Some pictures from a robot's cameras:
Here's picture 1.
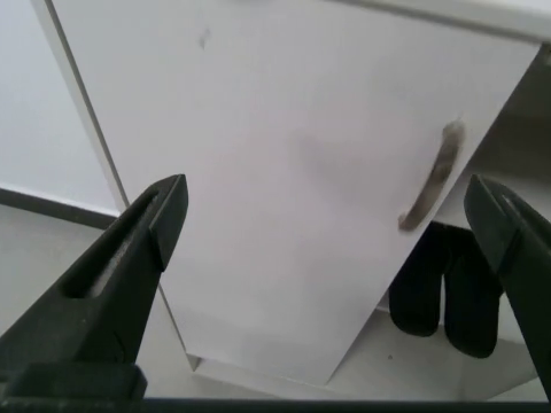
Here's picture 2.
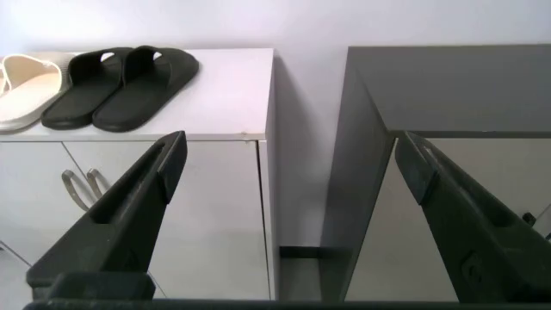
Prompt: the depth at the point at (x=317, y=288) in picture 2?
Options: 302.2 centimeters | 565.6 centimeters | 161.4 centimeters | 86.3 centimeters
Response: 86.3 centimeters

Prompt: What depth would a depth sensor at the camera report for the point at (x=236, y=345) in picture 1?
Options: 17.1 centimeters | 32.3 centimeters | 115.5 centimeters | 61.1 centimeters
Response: 61.1 centimeters

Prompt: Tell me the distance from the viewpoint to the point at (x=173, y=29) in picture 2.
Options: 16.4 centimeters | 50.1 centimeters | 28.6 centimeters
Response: 50.1 centimeters

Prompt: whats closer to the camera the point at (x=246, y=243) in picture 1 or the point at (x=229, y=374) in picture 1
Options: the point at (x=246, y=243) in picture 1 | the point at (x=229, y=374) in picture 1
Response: the point at (x=246, y=243) in picture 1

